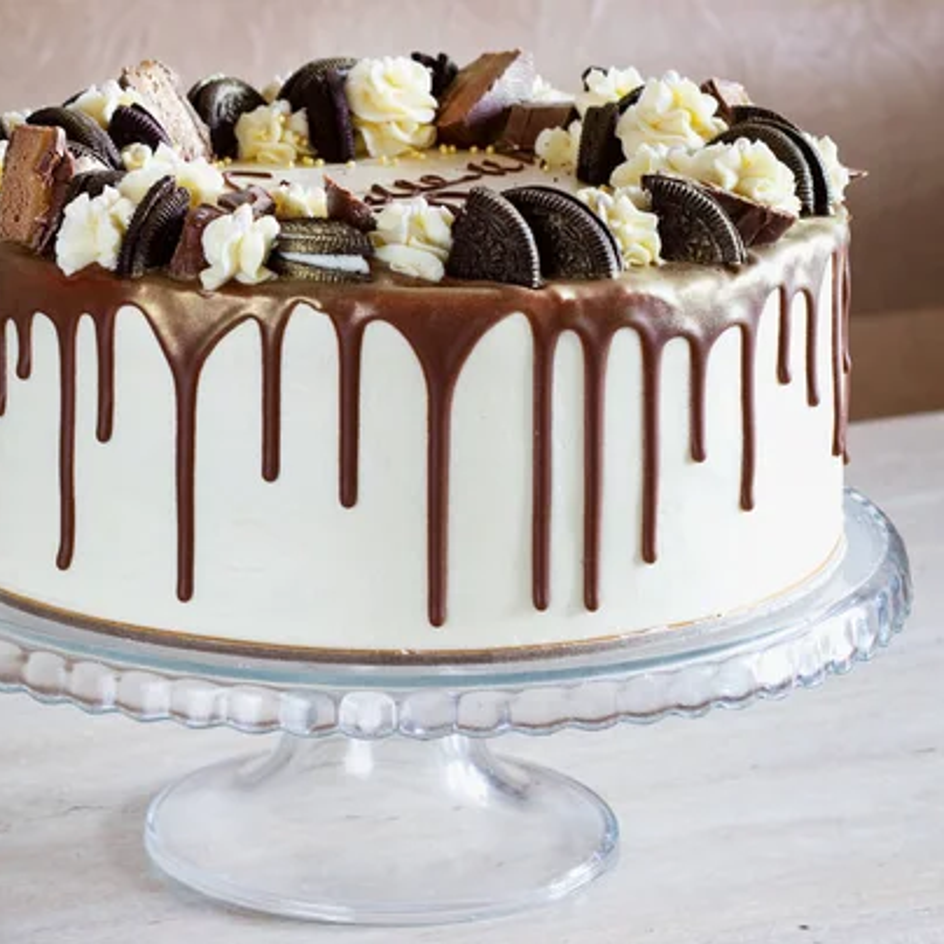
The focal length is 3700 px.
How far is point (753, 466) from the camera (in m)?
1.146
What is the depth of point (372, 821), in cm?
126.0
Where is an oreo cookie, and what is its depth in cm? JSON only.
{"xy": [566, 234], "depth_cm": 110.8}
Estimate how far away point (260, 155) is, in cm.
131.4
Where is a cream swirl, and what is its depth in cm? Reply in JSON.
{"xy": [669, 118], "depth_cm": 123.2}
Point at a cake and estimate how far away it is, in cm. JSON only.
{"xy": [393, 361], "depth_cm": 109.8}
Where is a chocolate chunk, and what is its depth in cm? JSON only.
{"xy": [31, 188], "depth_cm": 116.1}
